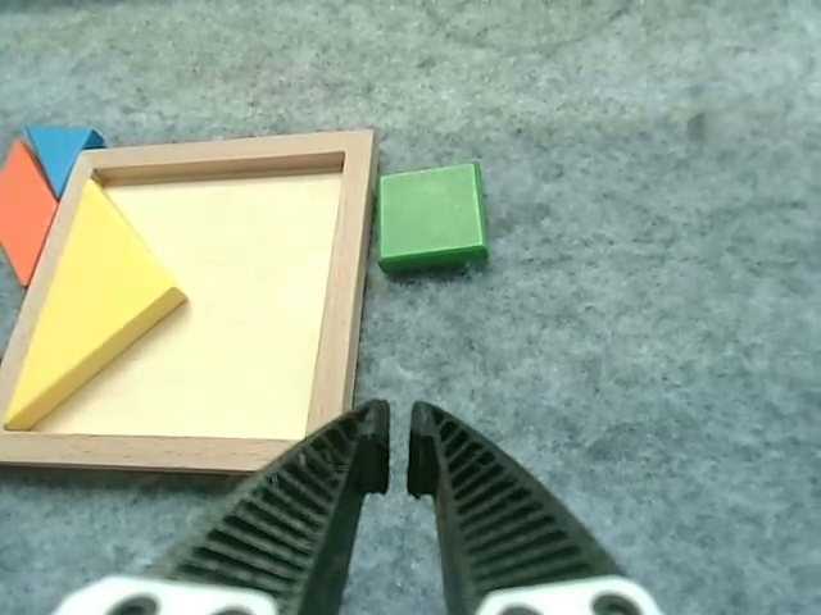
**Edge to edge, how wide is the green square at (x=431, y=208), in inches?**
1.3 in

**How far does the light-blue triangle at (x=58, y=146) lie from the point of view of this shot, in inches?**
9.1 in

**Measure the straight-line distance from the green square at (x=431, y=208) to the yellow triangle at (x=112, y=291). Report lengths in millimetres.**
110 mm

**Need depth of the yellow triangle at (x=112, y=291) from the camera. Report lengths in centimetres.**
19.4 cm

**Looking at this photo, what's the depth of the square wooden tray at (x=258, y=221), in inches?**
8.2 in

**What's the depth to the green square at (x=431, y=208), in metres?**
0.187 m

